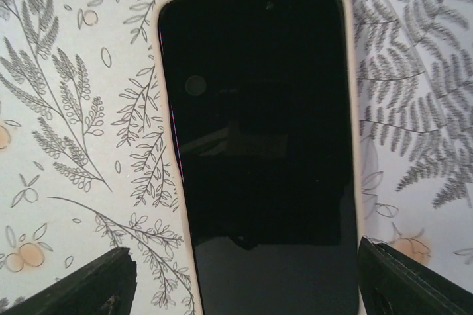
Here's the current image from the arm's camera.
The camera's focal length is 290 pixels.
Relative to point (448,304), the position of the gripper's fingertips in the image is higher.
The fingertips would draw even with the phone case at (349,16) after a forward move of 5.6 cm.
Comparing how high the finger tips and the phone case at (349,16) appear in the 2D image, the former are lower.
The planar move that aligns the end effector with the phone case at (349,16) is 3.8 cm right and 7.5 cm up.
